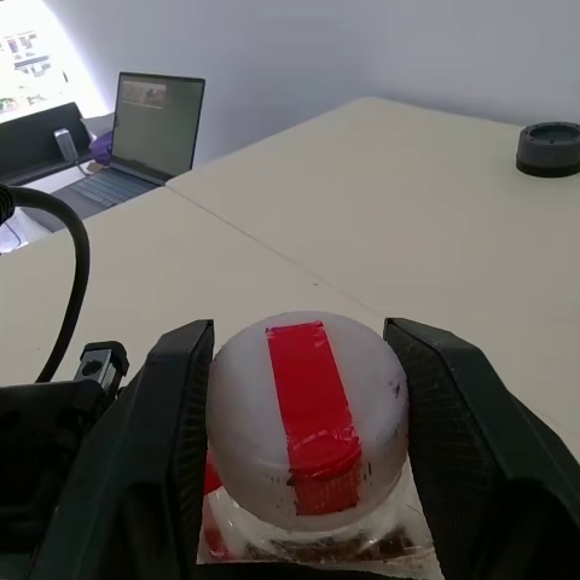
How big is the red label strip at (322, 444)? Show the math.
Real size ≈ 3.3 cm
Edge pixels: (301, 323), (334, 512)
Size in the image = √((334 - 301)² + (512 - 323)²) = 192 px
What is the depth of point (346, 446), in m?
0.073
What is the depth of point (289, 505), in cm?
7.5
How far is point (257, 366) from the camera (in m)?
0.086
